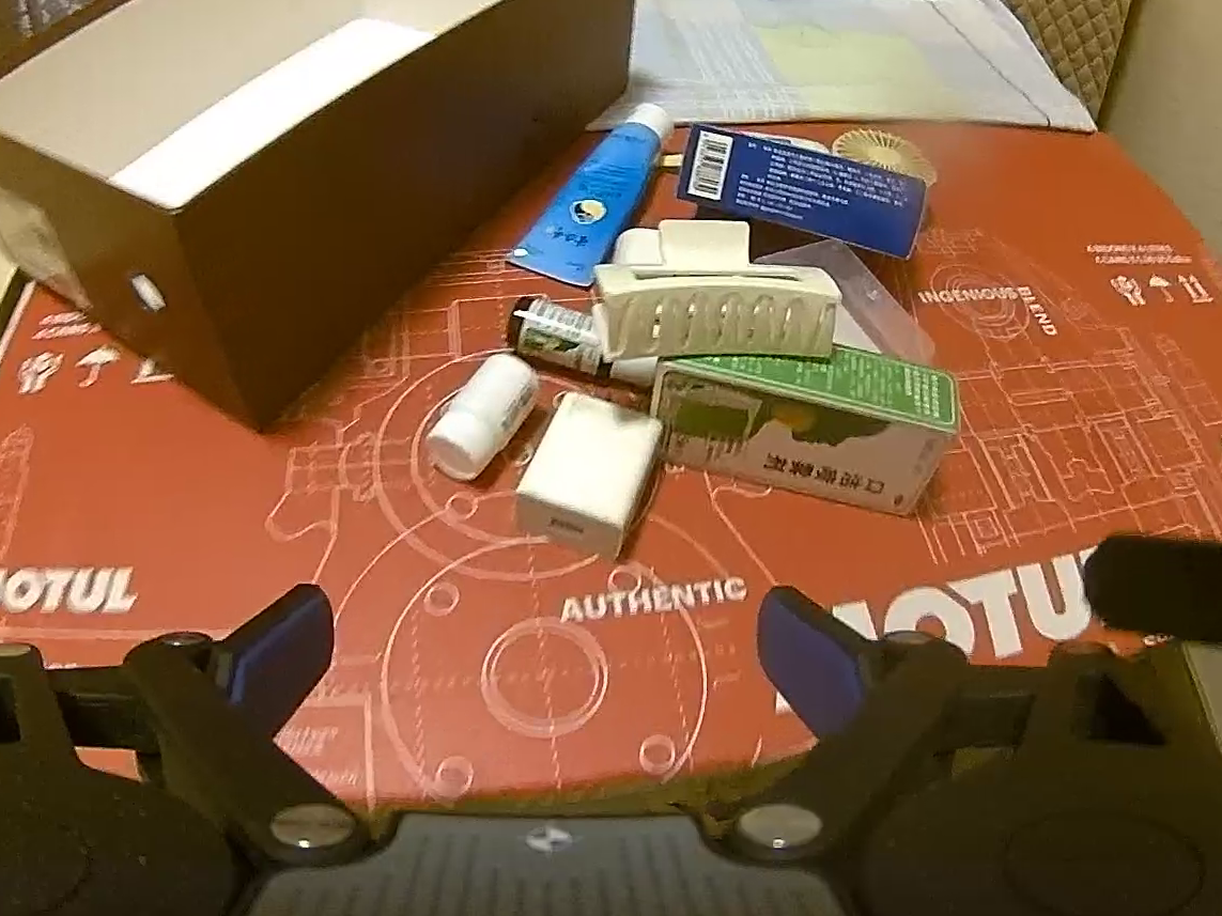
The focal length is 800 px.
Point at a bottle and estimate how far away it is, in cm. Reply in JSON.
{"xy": [483, 415], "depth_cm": 30.4}
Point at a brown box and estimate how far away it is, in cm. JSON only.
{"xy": [312, 153], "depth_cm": 27.9}
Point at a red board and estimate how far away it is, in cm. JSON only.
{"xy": [1103, 388], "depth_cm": 34.8}
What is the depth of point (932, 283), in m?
0.40
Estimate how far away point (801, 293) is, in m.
0.26
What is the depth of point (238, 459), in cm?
31.7
